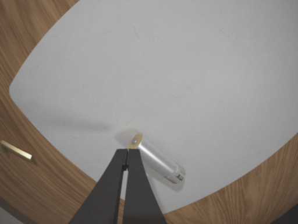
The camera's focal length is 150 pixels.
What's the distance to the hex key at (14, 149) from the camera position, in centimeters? I'd estimate 13.8 cm.
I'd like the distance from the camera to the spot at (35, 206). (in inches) It's 8.7 in away.
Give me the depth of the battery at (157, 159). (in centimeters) It's 13.4 cm away.
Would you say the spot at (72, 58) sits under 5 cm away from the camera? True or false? false
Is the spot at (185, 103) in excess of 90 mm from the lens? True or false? true
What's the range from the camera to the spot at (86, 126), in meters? Somewhere near 0.136 m.
